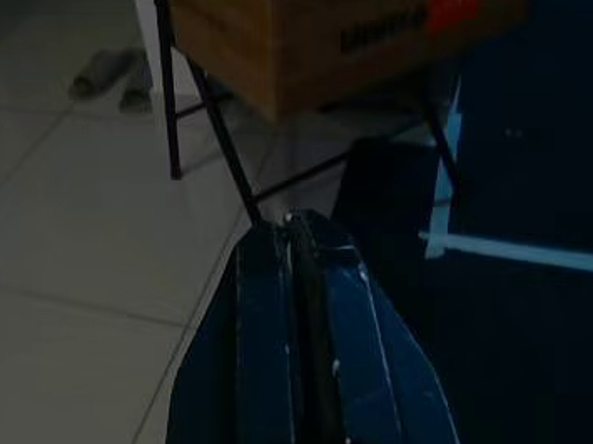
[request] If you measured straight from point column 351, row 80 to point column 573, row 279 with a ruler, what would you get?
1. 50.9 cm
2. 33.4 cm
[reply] 1
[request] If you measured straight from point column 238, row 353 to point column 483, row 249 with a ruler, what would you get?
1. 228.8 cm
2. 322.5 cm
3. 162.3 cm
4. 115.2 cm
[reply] 4
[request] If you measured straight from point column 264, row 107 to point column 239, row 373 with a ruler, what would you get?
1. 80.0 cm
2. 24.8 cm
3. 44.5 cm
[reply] 1
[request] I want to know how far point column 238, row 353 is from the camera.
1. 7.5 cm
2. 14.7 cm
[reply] 1
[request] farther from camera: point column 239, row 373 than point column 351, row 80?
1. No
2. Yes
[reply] 1
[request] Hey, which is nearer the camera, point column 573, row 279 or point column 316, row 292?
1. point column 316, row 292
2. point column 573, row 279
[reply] 1
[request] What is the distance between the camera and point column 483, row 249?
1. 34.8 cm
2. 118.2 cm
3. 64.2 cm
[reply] 2
